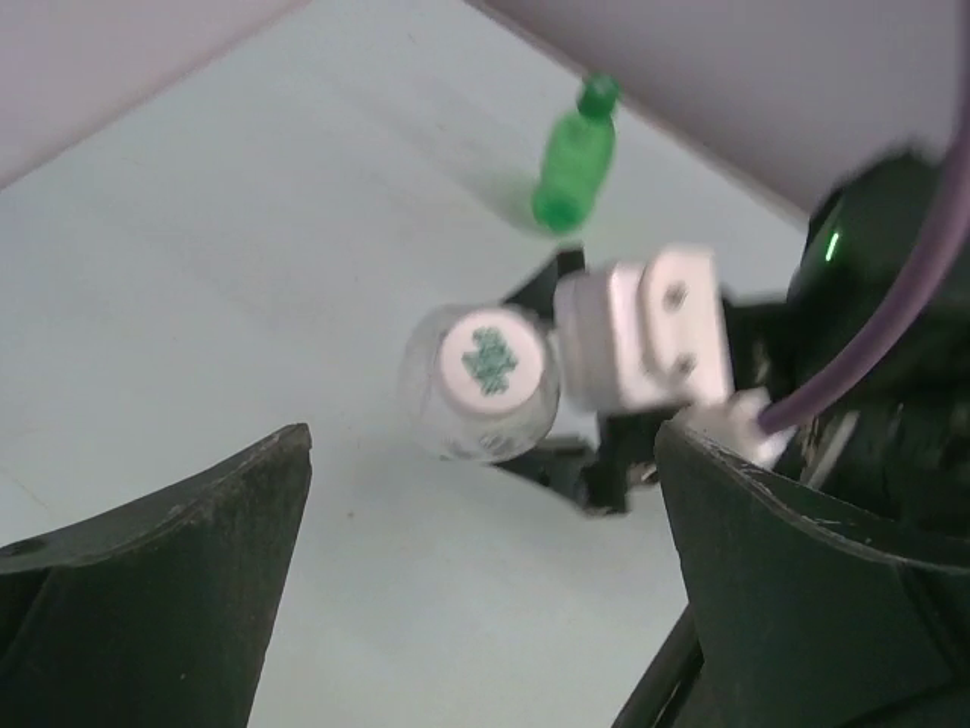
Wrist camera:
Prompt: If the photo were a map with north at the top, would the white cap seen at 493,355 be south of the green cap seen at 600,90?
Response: yes

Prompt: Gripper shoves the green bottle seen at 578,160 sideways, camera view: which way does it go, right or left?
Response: right

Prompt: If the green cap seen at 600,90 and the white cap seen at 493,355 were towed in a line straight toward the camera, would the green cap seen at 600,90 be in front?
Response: no

